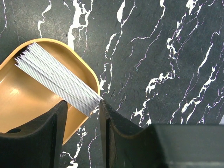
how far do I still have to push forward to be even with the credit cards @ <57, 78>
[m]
0.007 m
